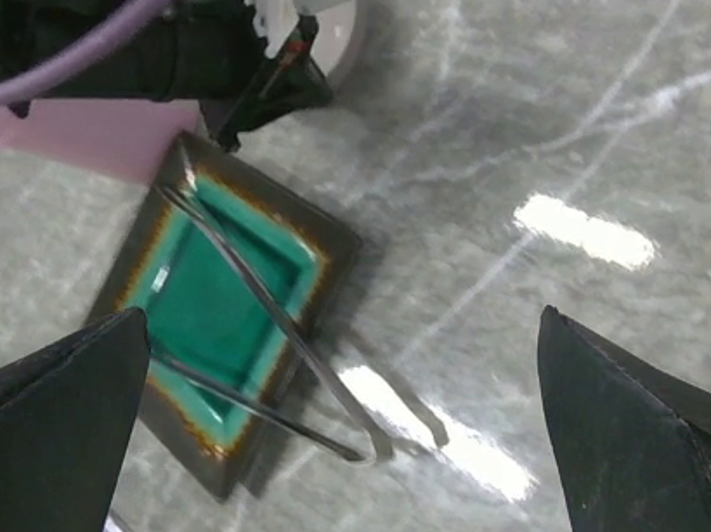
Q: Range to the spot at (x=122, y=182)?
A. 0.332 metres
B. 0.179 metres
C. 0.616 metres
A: C
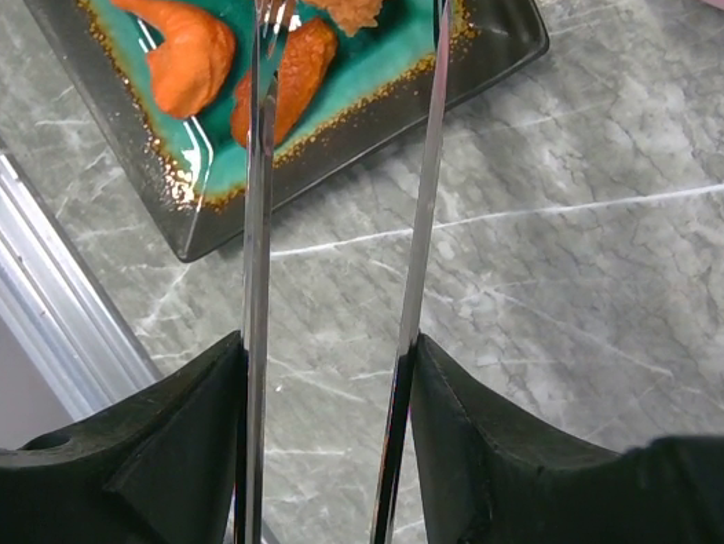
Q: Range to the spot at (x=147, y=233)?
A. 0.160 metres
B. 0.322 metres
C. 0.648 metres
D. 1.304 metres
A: B
